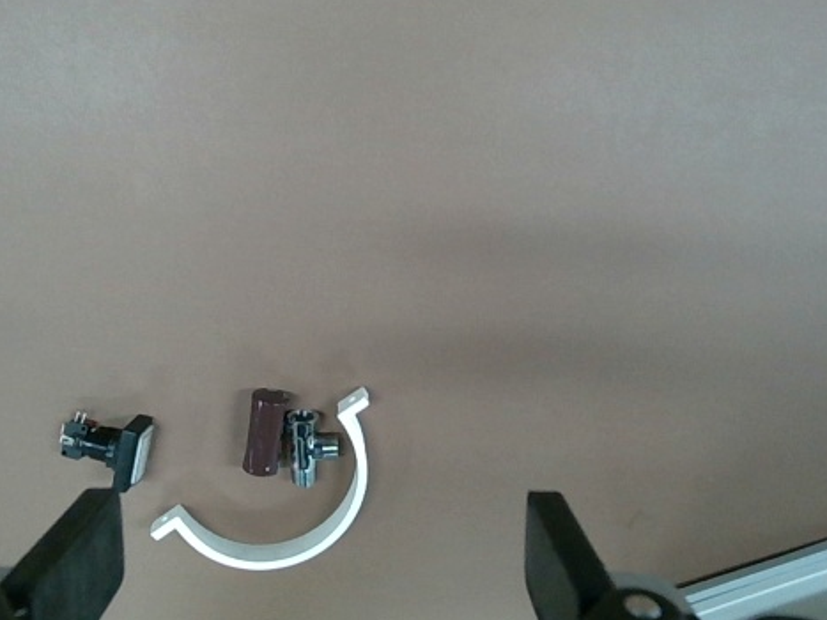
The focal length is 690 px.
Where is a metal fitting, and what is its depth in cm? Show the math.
Pixel: (305, 447)
Edges: (312, 411), (312, 486)
Size in the image = 486 − 411 = 75 px
Physical size ≈ 6.0 cm
Distance = focal length × physical size / size in the image = 690 × 6.0 / 75 = 55.2 cm
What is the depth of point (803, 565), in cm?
60.3
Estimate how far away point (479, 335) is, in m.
0.546
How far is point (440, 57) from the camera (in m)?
0.502
